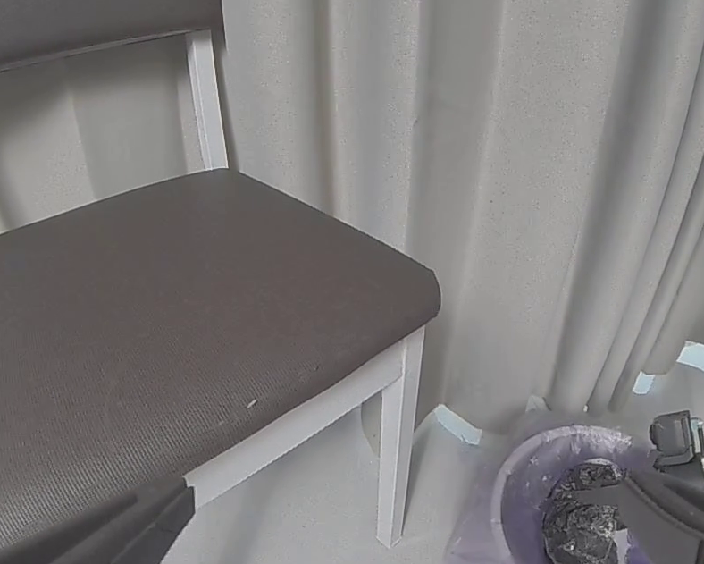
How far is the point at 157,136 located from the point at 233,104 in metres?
0.13

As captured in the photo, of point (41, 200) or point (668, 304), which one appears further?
point (668, 304)

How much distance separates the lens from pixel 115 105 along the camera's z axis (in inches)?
19.95

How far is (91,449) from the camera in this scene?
0.751 ft

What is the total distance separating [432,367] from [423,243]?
0.26 m

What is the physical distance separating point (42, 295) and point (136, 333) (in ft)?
0.36

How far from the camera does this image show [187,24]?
47.1cm

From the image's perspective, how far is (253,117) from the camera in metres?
0.51

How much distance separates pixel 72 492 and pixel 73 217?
0.33 meters

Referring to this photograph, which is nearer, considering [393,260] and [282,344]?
[282,344]

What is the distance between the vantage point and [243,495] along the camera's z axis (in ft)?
2.19

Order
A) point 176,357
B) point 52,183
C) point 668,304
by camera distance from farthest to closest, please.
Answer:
point 668,304 → point 52,183 → point 176,357

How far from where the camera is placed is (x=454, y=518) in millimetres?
631

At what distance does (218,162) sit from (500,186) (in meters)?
0.36

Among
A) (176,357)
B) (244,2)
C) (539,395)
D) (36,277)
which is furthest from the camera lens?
(539,395)

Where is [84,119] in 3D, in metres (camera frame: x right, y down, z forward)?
(-0.318, -0.186, 0.489)

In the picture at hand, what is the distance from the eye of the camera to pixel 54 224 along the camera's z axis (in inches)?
17.17

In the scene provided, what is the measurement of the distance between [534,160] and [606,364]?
38.6 cm

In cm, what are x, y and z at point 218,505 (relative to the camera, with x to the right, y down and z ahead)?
(-20.2, 33.2, 64.8)

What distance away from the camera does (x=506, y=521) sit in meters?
0.41

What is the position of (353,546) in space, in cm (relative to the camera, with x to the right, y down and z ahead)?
(-0.3, 36.8, 59.9)

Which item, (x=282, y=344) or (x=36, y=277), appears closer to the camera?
(x=282, y=344)

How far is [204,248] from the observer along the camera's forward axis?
1.297 feet
